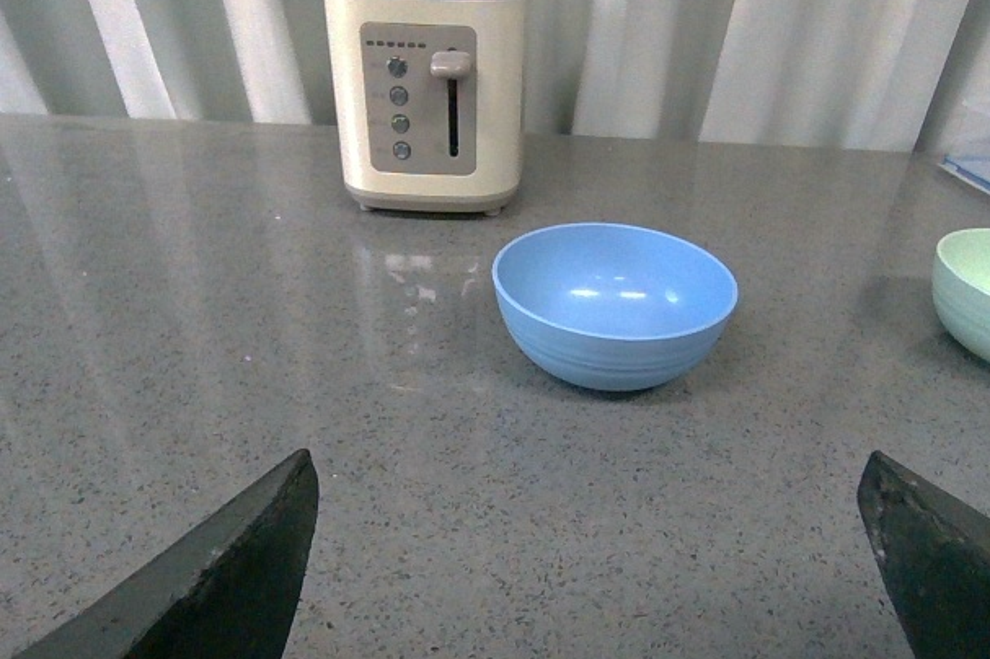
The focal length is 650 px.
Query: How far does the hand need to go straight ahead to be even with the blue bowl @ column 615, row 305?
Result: 30.4 cm.
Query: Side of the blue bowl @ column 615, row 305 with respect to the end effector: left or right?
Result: Right.
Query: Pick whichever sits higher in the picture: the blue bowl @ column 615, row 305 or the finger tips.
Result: The blue bowl @ column 615, row 305.
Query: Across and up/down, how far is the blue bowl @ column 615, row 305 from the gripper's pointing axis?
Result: Right 5.4 cm, down 12.7 cm.
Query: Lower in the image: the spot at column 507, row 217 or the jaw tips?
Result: The jaw tips.
